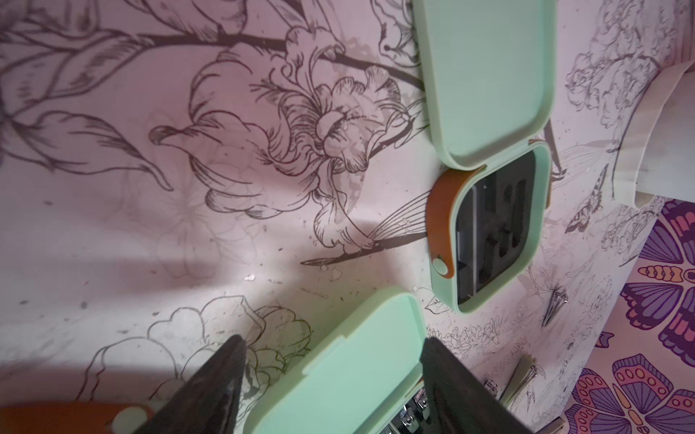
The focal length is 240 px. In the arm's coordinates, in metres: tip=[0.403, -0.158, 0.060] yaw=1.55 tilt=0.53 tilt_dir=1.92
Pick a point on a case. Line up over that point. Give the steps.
Case: at (486, 42)
Going straight down, the gripper lands at: (297, 293)
Error right in the image ~ 0.111 m
Error up in the image ~ 0.122 m
Image right, in the arm's axes = (cos(yaw), sin(yaw)) = (cos(1.55), sin(1.55)) = (0.021, 1.000)
Image up, in the arm's axes = (-sin(yaw), cos(yaw)) = (-1.000, 0.021)
Move = error right * image right + error up * image up = 0.111 * (0.021, 1.000) + 0.122 * (-1.000, 0.021) = (-0.120, 0.114) m
Goal = tip + move = (0.403, -0.158) + (-0.120, 0.114) = (0.283, -0.044) m
Distance to move = sqrt((-0.120)**2 + 0.114**2) = 0.166 m
Already lined up (within 0.02 m)? 0.166 >= 0.02, so no
